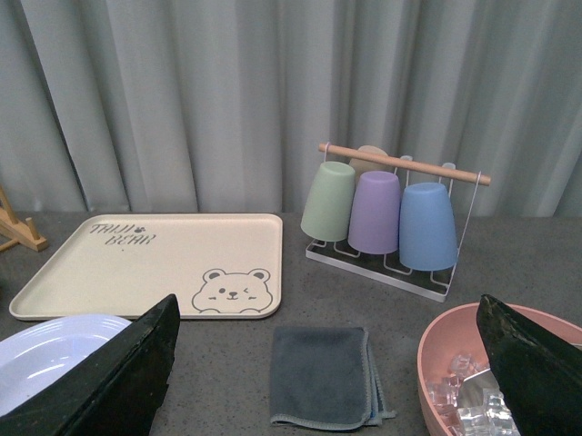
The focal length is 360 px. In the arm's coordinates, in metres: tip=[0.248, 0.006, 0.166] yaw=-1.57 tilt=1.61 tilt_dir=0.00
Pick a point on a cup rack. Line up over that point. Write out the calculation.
Cup rack: pixel (418, 166)
Going straight down, the gripper lands: below the picture
Gap right in the picture ≈ 0.166 m
Gap up in the picture ≈ 0.403 m
Picture right, in the arm's axes = (cos(yaw), sin(yaw)) = (cos(-1.57), sin(-1.57)) = (0.001, -1.000)
Picture up, in the arm's axes = (-sin(yaw), cos(yaw)) = (1.000, 0.001)
Move = gap right × picture right + gap up × picture up = 0.166 × (0.001, -1.000) + 0.403 × (1.000, 0.001) = (0.403, -0.166) m
New position = tip + move = (0.248, 0.006) + (0.403, -0.166) = (0.651, -0.160) m
Length of the move = √(0.403² + (-0.166)²) = 0.436 m
Lined up before the move (within 0.02 m)? 0.436 ≥ 0.02, so no
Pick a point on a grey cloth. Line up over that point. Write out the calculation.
Grey cloth: pixel (323, 376)
Going straight down, the gripper lands: below the picture
Gap right in the picture ≈ 0.022 m
Gap up in the picture ≈ 0.198 m
Picture right, in the arm's axes = (cos(yaw), sin(yaw)) = (cos(-1.57), sin(-1.57)) = (0.001, -1.000)
Picture up, in the arm's axes = (-sin(yaw), cos(yaw)) = (1.000, 0.001)
Move = gap right × picture right + gap up × picture up = 0.022 × (0.001, -1.000) + 0.198 × (1.000, 0.001) = (0.198, -0.022) m
New position = tip + move = (0.248, 0.006) + (0.198, -0.022) = (0.446, -0.016) m
Length of the move = √(0.198² + (-0.022)²) = 0.199 m
Lined up before the move (within 0.02 m)? 0.199 ≥ 0.02, so no
